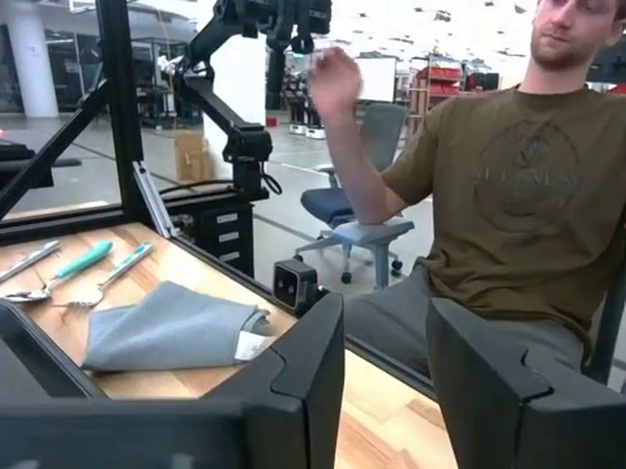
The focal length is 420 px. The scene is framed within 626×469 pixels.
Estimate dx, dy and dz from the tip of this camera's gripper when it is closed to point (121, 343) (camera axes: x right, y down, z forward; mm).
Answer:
(-195, 81, 296)

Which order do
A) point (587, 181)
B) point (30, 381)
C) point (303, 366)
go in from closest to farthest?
point (303, 366)
point (30, 381)
point (587, 181)

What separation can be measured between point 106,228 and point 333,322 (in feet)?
2.46

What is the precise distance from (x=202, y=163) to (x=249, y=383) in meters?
3.73

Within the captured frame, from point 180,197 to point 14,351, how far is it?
1.543 ft

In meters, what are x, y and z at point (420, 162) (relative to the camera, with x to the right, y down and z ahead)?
(0.191, -0.128, 0.734)

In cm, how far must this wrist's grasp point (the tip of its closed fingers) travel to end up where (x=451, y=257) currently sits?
62.7

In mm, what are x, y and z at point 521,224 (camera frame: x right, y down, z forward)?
(310, -15, 605)

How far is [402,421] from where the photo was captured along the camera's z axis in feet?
1.09

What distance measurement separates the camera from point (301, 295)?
483 mm

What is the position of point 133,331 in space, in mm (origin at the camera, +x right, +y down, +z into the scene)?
(-171, 93, 417)

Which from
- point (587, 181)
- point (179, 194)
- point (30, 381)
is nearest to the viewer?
point (30, 381)

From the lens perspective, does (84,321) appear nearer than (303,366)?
No

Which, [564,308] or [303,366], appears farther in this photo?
[564,308]

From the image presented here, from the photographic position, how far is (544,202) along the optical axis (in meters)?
0.58

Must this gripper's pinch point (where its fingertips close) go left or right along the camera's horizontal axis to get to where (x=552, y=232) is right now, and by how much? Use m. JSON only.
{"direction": "right", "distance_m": 0.326}

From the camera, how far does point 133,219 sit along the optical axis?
77.6cm

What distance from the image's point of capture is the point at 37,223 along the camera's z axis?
700 millimetres

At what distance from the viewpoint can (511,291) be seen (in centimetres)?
61.8

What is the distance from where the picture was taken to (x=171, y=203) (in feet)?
2.65

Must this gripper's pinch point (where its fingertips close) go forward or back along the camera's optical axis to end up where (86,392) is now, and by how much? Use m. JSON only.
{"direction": "forward", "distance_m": 0.234}

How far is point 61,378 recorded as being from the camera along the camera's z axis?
0.37m

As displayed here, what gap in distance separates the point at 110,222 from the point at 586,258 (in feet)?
2.51

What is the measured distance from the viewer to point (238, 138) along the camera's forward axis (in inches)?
32.80

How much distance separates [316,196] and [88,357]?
1.93 metres

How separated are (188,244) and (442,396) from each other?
64.8 centimetres

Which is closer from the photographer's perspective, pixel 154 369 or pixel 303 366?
pixel 303 366
